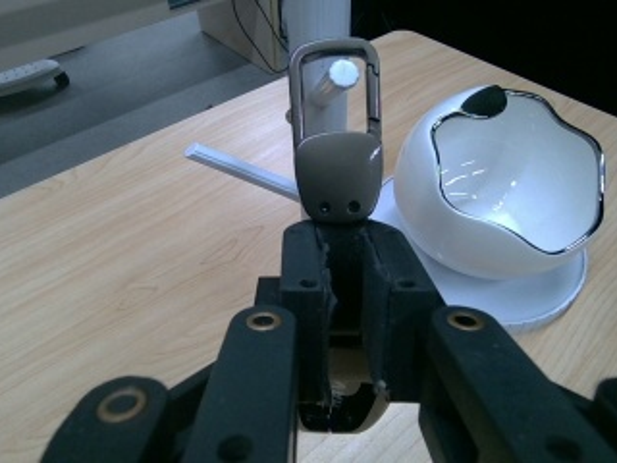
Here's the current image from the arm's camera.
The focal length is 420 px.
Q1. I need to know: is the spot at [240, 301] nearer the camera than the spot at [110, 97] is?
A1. yes

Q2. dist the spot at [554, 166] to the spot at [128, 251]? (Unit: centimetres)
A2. 33.4

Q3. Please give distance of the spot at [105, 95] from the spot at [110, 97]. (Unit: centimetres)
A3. 3.1

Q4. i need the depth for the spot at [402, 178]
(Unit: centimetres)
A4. 28.1

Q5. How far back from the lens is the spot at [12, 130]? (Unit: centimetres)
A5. 151.8

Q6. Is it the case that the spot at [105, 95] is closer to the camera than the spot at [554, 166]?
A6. no

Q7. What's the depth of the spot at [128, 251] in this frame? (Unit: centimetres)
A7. 34.1

